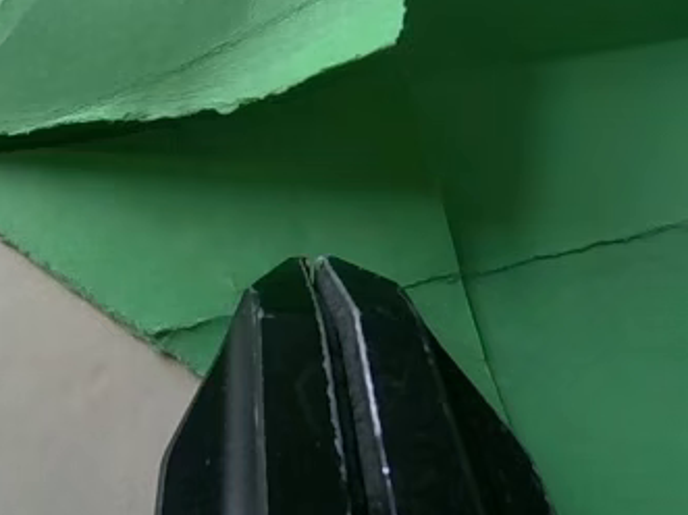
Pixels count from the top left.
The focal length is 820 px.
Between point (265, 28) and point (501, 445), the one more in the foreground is point (501, 445).
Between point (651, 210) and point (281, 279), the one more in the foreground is point (281, 279).
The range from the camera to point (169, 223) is 0.107 metres.
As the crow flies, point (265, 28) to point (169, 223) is 0.028 metres.
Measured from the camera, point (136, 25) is 0.105 metres away.
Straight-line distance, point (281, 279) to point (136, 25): 0.041 metres.
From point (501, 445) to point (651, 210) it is 0.062 metres.
